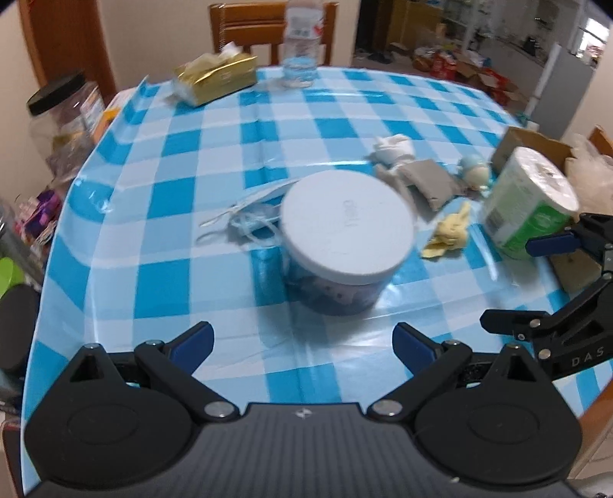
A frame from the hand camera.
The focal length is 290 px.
the white-lidded jar at x=346, y=233 distance to camera (cm) = 18
camera depth of the point at x=409, y=102 (cm) = 45
sensor-to-point at x=288, y=390 distance (cm) = 19
distance camera to the point at x=65, y=321 (cm) = 15
the point at x=253, y=36 depth (cm) = 64
Euclidean distance the white-lidded jar at x=346, y=233 to the point at x=523, y=104 (cm) = 399
camera-nearest of the point at x=523, y=104 and the point at x=127, y=188 = point at x=127, y=188
the point at x=472, y=60 distance from lens (cm) = 236
